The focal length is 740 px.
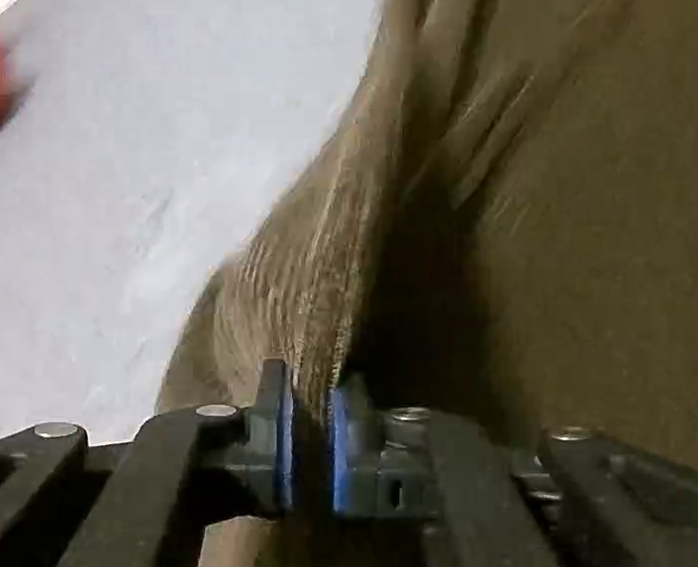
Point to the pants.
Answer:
(681, 152)

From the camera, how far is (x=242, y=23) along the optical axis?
0.60 meters

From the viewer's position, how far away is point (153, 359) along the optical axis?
37.2cm

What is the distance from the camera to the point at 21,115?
734 millimetres

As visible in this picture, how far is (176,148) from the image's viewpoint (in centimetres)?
51.1

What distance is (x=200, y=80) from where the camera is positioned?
22.24 inches

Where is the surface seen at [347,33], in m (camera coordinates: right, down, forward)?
(-0.001, -0.177, 0.503)

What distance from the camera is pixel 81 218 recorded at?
0.52 meters

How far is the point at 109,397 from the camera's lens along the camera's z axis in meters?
0.37

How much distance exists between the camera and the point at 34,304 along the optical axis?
470 millimetres
